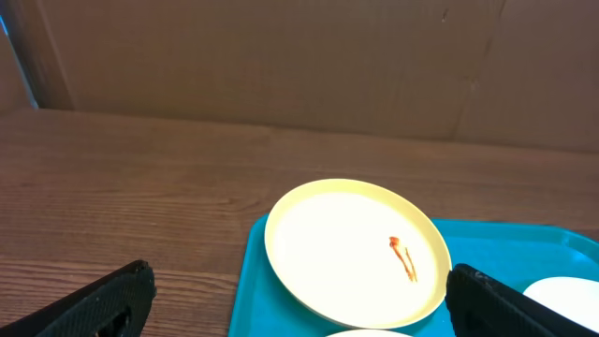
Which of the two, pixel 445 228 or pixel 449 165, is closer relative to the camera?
pixel 445 228

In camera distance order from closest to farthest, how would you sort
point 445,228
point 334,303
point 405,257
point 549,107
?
point 334,303 → point 405,257 → point 445,228 → point 549,107

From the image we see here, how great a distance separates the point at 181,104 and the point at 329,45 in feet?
1.011

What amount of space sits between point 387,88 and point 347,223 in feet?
1.083

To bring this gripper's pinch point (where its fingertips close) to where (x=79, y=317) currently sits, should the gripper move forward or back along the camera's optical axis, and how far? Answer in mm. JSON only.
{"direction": "back", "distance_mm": 31}

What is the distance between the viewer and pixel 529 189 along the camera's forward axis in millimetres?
484

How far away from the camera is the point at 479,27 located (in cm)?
51.8

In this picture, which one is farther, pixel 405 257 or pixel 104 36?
pixel 104 36

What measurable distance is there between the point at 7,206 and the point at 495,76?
771mm

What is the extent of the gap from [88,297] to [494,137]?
72.7 centimetres

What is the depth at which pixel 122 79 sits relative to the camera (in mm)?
574

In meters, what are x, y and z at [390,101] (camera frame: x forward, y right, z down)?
(0.590, 0.174, -0.132)

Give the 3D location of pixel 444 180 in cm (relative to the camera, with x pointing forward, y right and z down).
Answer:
(49.0, 23.1, 1.7)

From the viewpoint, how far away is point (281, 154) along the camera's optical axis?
51.8 centimetres

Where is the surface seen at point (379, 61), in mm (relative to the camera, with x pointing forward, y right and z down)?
(548, 142, -196)

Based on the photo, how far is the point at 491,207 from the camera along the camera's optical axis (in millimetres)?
432

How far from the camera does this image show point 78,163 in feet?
1.460

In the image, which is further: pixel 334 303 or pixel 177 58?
pixel 177 58

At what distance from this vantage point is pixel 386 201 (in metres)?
0.367

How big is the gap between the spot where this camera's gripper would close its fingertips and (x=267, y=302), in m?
0.197

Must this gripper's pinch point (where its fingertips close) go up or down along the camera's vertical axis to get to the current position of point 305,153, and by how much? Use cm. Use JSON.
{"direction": "up", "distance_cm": 6.1}

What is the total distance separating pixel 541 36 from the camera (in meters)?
0.526

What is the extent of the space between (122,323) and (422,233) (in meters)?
0.314

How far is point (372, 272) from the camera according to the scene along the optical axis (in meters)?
0.302

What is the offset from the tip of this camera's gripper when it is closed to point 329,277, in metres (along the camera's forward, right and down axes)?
(0.200, 0.029, 0.071)

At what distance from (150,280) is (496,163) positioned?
61.6cm

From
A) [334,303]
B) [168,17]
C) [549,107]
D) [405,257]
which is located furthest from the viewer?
[549,107]
